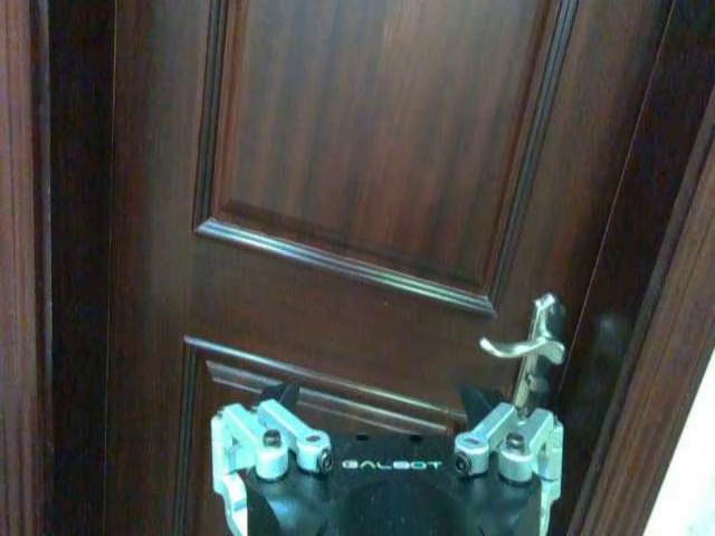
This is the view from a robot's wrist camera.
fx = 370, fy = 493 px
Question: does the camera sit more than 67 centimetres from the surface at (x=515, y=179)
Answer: No.

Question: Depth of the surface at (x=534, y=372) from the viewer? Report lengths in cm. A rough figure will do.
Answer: Around 53 centimetres.

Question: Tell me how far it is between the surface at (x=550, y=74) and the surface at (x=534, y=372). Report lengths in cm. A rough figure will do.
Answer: Around 31 centimetres.

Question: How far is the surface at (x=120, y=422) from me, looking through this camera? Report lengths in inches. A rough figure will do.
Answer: Around 23 inches.

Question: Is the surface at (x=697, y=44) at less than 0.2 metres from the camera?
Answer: No.

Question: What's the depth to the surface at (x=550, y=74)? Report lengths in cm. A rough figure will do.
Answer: Around 47 centimetres.

